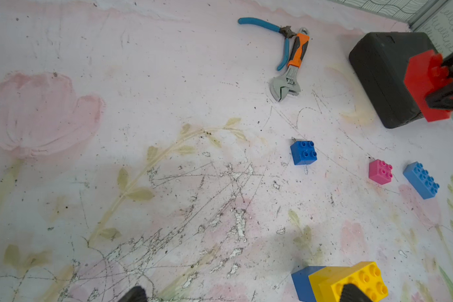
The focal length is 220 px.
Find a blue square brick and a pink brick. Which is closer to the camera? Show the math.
Blue square brick: at (304, 154), depth ≈ 34.4 cm
Pink brick: at (381, 174), depth ≈ 39.1 cm
Compare the depths: 34.4 < 39.1
Answer: blue square brick
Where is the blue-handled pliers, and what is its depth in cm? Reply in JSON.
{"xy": [245, 21], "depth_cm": 41.8}
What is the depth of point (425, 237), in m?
0.409
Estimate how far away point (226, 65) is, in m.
0.375
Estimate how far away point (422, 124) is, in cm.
52.5
